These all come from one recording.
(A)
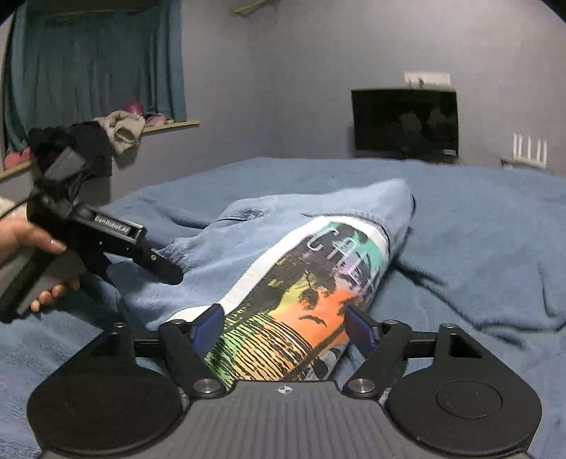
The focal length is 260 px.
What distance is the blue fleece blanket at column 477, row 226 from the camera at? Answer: 408 millimeters.
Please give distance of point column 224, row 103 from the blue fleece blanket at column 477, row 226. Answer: 2599 millimeters.
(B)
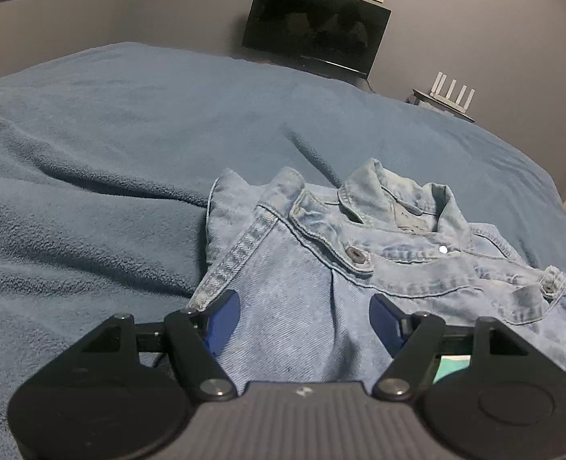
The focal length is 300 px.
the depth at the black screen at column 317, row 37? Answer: 1596 millimeters.
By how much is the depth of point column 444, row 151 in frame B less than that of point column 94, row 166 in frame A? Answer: 843 millimeters.
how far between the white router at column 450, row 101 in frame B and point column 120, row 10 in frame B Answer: 2577 millimeters.
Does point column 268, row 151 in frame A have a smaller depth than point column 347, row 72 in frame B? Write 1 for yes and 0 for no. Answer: 0
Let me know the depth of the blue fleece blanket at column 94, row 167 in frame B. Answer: 261 millimeters.
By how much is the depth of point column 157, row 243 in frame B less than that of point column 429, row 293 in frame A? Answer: 61 millimeters.
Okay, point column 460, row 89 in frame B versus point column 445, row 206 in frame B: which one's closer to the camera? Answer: Point column 445, row 206 in frame B.
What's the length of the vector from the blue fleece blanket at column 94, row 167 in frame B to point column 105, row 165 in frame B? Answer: 14 millimeters.
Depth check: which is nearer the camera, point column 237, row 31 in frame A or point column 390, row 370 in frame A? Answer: Point column 390, row 370 in frame A.
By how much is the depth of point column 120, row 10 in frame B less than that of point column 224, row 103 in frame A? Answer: 734 millimeters.
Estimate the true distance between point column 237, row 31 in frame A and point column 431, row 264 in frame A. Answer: 3169 millimeters.
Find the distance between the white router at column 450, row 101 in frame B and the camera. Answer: 1700 millimeters.
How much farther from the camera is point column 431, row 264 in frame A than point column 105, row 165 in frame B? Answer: 64 millimeters.
